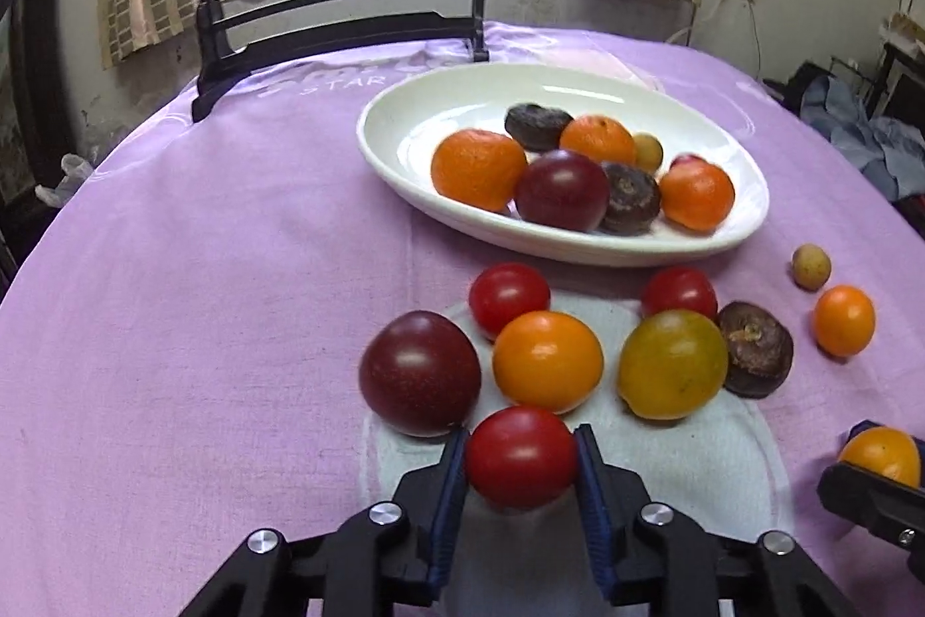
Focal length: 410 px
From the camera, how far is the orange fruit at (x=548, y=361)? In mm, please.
about 123 mm

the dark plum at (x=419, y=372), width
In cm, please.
about 3.8 cm

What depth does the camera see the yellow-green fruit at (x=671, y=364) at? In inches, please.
about 4.9 in

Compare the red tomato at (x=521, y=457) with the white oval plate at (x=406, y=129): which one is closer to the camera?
the red tomato

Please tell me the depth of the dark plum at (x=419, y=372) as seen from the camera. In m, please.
about 0.113 m

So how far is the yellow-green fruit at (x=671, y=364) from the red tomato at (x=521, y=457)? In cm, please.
about 5.7 cm

